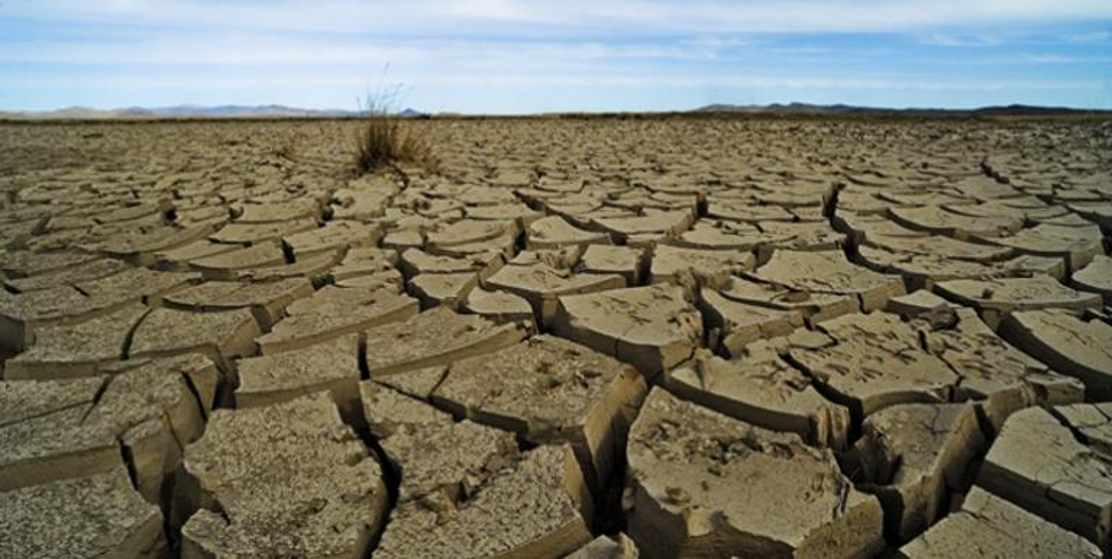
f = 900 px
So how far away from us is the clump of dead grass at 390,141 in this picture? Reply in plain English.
The clump of dead grass at 390,141 sits 11.7ft from the camera.
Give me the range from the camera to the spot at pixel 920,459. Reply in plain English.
Along the camera's viewing axis, the spot at pixel 920,459 is 4.7ft out.
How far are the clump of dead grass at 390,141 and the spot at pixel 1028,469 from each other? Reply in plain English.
In the real scene, the clump of dead grass at 390,141 and the spot at pixel 1028,469 are separated by 8.9ft, point to point.
